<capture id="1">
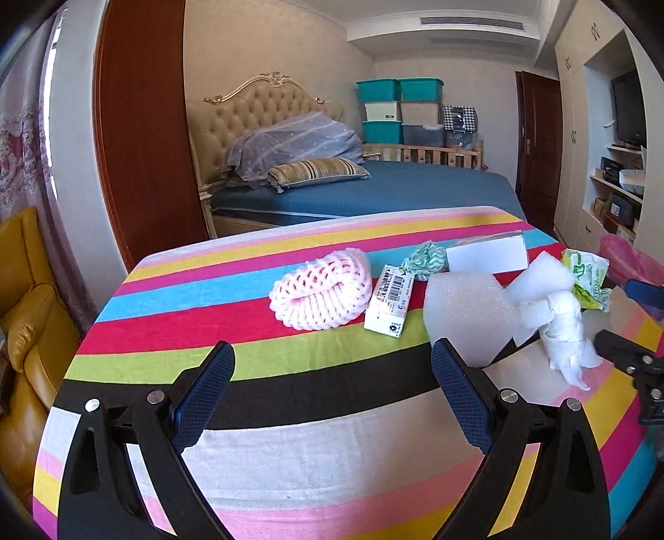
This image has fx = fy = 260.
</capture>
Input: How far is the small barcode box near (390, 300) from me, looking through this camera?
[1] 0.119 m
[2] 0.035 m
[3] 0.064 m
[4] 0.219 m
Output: [4]
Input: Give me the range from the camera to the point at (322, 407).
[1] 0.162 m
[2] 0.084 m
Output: [1]
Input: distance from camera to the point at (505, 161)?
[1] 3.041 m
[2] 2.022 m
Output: [1]
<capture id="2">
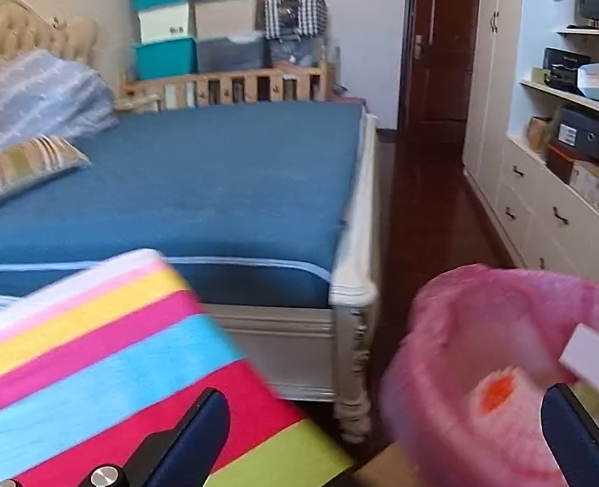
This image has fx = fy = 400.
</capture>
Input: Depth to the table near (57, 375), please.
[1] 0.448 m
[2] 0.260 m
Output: [2]
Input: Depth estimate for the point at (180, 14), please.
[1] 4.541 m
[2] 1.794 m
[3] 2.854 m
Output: [3]
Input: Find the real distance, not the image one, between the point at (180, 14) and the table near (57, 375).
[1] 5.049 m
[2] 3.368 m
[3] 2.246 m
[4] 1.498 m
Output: [2]
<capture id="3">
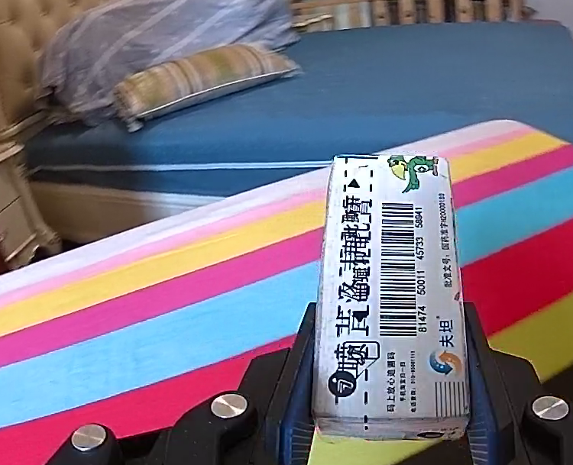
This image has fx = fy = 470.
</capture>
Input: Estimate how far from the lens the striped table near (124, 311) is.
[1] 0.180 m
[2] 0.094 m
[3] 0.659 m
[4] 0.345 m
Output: [4]
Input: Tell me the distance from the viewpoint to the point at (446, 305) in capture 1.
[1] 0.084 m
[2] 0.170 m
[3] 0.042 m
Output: [2]
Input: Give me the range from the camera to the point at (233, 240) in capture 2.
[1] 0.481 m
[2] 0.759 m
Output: [2]
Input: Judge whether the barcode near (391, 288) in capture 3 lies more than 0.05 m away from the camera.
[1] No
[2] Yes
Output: [2]
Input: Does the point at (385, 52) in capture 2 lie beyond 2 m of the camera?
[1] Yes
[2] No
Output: [1]
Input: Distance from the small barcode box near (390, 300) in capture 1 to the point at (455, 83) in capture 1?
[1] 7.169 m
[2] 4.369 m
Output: [2]
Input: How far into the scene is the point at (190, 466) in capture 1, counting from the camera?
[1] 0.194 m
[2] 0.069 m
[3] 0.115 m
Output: [3]
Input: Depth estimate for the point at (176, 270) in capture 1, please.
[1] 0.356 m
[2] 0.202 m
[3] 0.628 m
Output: [1]
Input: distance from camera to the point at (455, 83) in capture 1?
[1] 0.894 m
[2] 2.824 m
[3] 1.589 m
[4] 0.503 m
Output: [2]
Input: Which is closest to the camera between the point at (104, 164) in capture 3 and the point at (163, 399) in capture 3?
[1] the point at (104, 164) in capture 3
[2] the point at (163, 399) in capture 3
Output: [2]
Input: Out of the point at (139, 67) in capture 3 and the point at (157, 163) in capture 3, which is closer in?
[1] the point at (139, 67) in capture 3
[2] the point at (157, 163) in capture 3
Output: [2]
